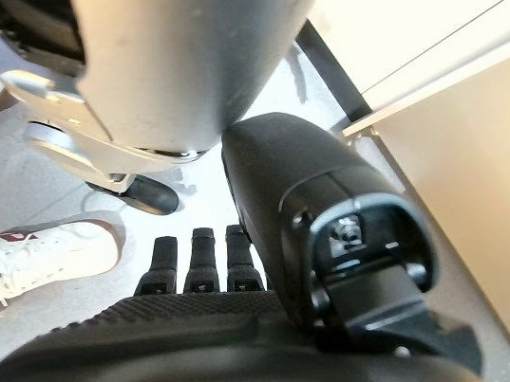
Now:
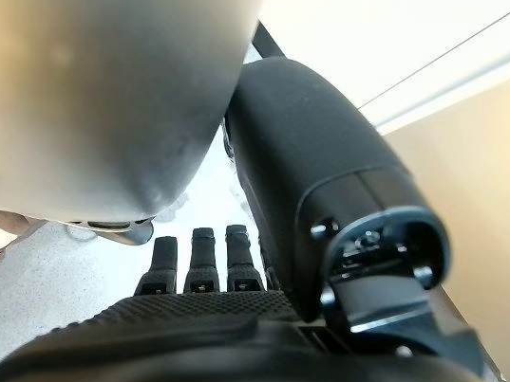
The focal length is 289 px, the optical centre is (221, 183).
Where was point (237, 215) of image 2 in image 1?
hidden
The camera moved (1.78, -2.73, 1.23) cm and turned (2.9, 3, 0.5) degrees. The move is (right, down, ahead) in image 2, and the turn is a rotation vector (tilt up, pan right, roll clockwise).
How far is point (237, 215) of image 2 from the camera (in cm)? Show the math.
In image 1: hidden, so can't triangulate
Depth ~ 88.0 cm
